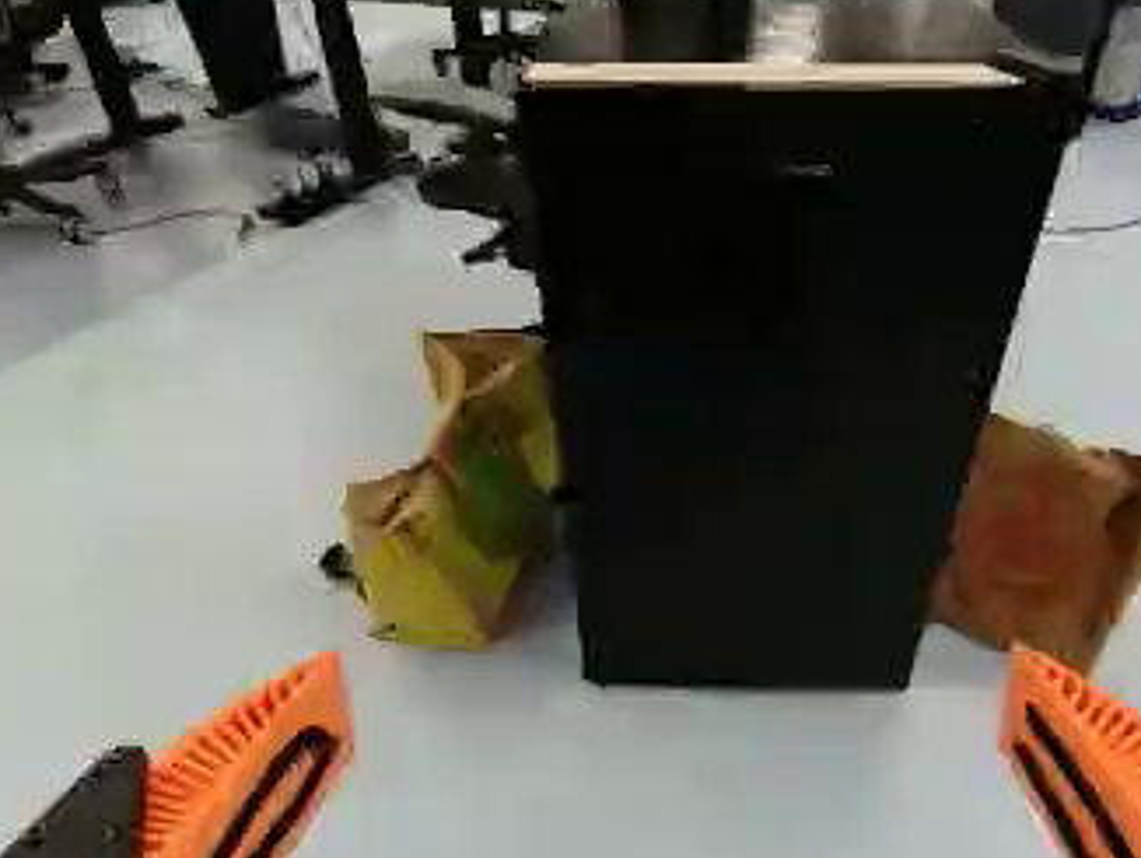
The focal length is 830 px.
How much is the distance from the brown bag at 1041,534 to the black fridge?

0.528 m.

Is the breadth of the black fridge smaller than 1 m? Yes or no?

Yes.

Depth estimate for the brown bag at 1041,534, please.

1.146 m.

